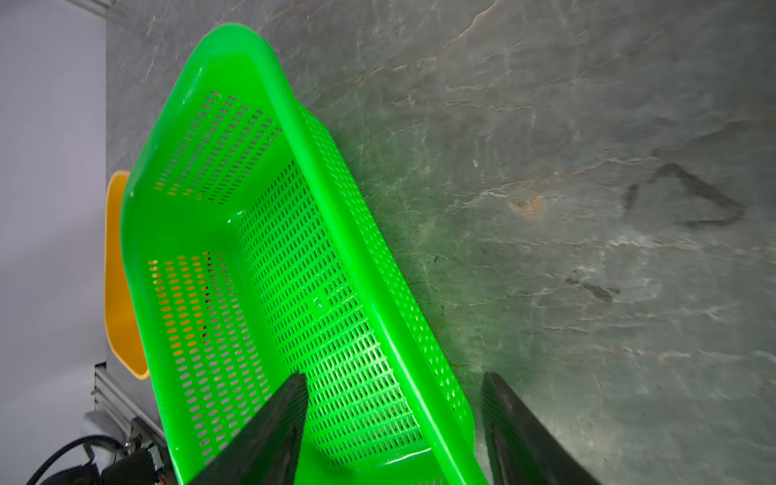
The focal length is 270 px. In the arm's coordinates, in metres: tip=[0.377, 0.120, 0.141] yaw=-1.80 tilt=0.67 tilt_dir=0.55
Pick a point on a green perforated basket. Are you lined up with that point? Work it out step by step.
Green perforated basket: at (268, 287)
Spot straight below the gripper: (471, 302)
Offset right in the picture ≈ -0.227 m
Offset up in the picture ≈ -0.011 m, ignoring height (the point only appears above the landing spot because of the viewpoint)
Picture right, in the arm's axes = (cos(yaw), sin(yaw)) = (cos(-1.80), sin(-1.80)) = (-0.227, -0.974)
Picture up, in the arm's axes = (-sin(yaw), cos(yaw)) = (0.974, -0.227)
Move = offset right × picture right + offset up × picture up = -0.227 × (-0.227, -0.974) + (-0.011) × (0.974, -0.227) = (0.041, 0.224) m
New position = tip + move = (0.377, 0.120) + (0.041, 0.224) = (0.418, 0.344) m
Length of the move = √(0.041² + 0.224²) = 0.228 m
Lined up (within 0.02 m)? 0.228 ≥ 0.02, so no
